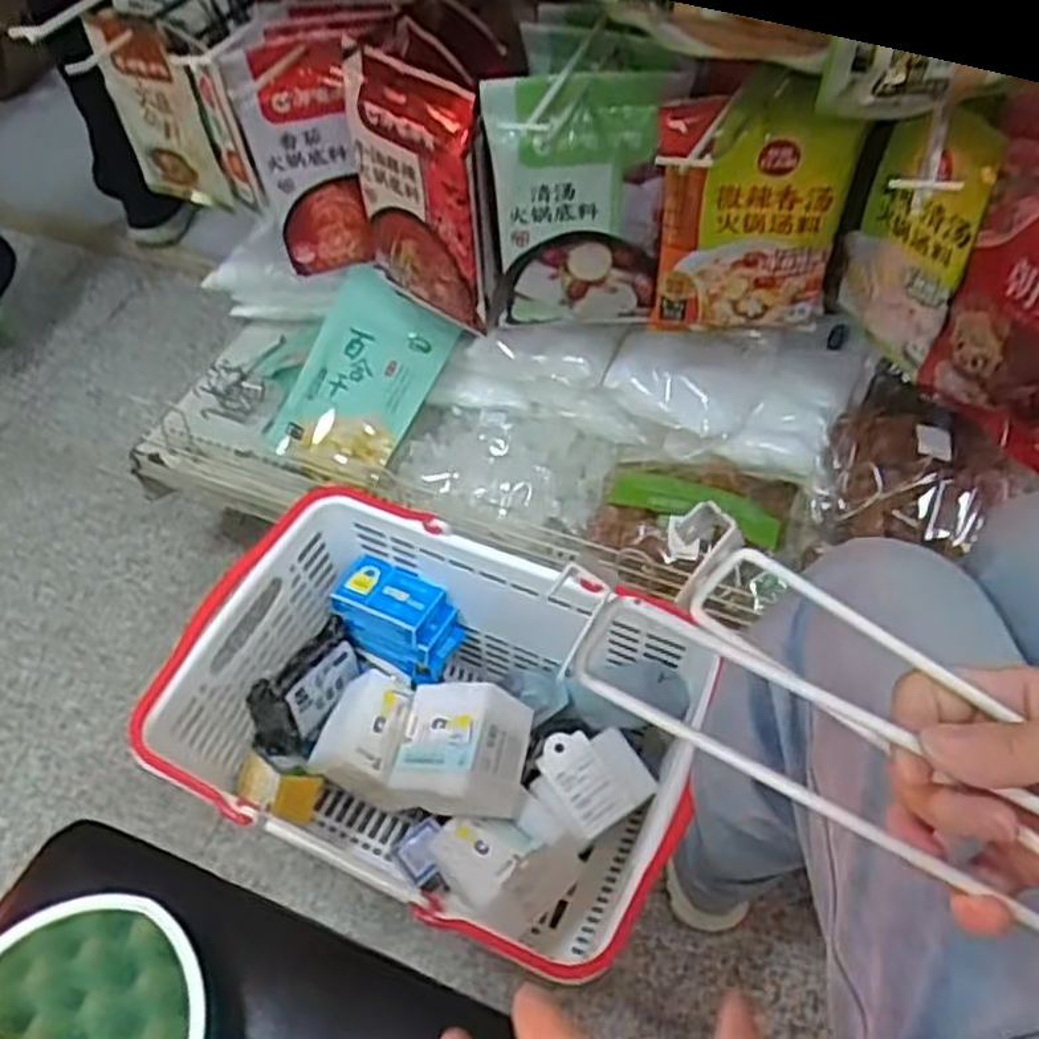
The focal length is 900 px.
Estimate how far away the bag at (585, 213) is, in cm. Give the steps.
Edge pixels: (582, 70), (582, 320)
True span ≈ 21.4 cm
Apparent span = 320 − 70 = 250 px
Distance = focal length × true span ÷ apparent span = 900 × 21.4 ÷ 250 = 77.0 cm
